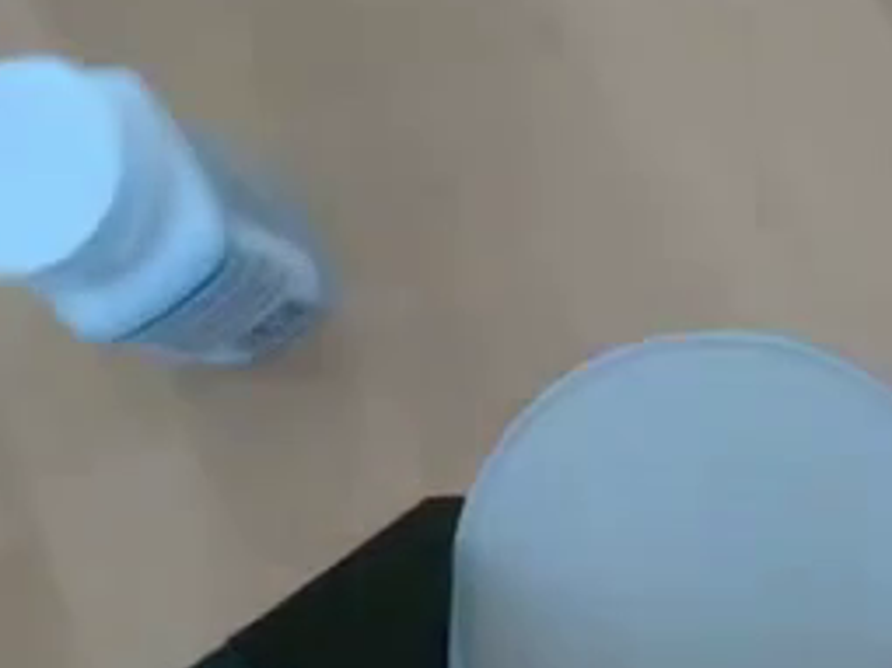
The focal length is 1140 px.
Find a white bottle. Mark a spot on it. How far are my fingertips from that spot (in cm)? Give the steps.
Where the fingertips would meet: at (698, 547), depth: about 10.9 cm
White bottle: at (85, 204), depth: about 19.1 cm
Forward = object depth - fingertip depth = 19.1 - 10.9 = 8.2 cm
Right of the fingertips: about -9.5 cm
Down from the fingertips: about -4.4 cm
Distance = sqrt(forward^2 + right^2 + down^2) = sqrt(8.2^2 + (-9.5)^2 + (-4.4)^2) = 13.3 cm
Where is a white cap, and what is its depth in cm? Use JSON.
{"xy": [722, 652], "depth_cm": 8.8}
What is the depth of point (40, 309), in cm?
28.1
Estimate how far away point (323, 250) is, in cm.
27.1
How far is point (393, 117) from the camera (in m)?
0.27
